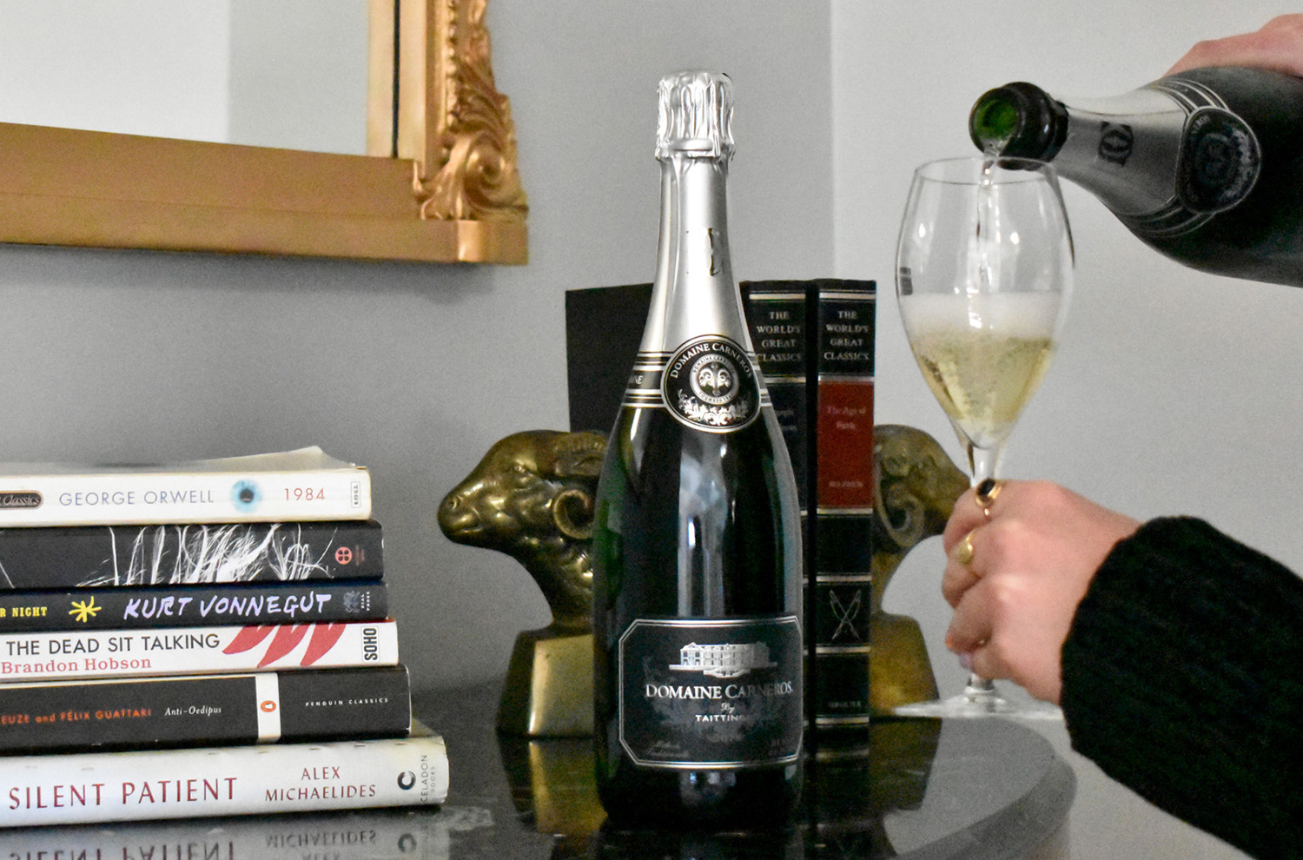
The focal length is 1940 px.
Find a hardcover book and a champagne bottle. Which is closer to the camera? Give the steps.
Hardcover book: at (828, 471), depth ~ 92.3 cm
Champagne bottle: at (697, 525), depth ~ 78.9 cm
Depths: 78.9 < 92.3
Closer to the camera: champagne bottle
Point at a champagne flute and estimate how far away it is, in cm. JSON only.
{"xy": [982, 320], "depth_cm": 81.0}
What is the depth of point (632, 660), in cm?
77.6
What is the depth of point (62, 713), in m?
0.77
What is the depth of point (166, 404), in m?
1.03
